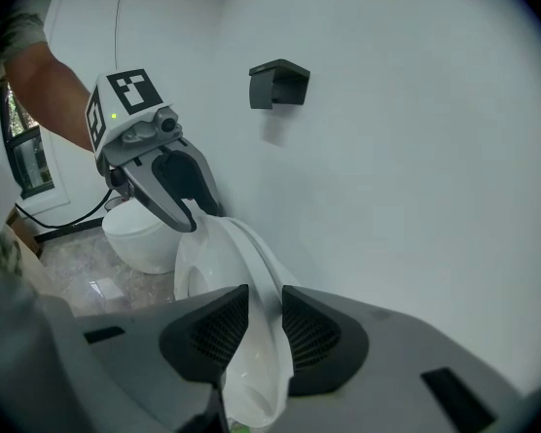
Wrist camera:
camera depth of the point at [137, 161] = 12.7 cm
the black bracket near [278, 81] distance to camera = 34.7 cm
estimated depth of the point at [189, 117] = 106.5 cm
the point at [306, 210] depth (from camera) = 49.7 cm
